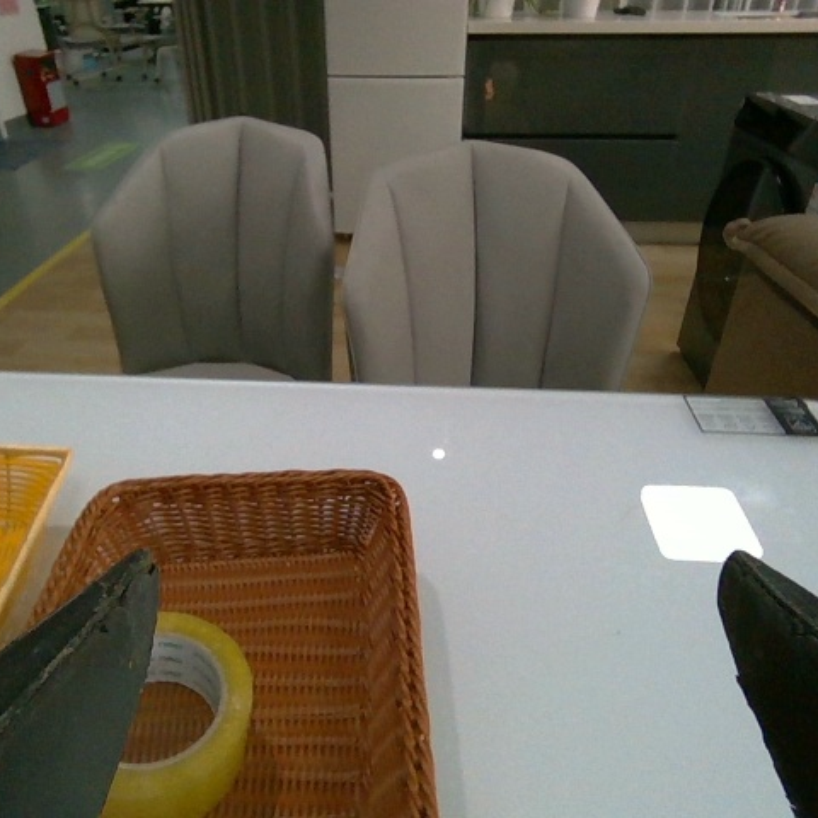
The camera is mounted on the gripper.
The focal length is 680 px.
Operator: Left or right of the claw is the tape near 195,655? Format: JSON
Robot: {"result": "left"}
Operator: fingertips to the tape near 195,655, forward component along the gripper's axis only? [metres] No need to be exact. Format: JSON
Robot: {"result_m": 0.21}
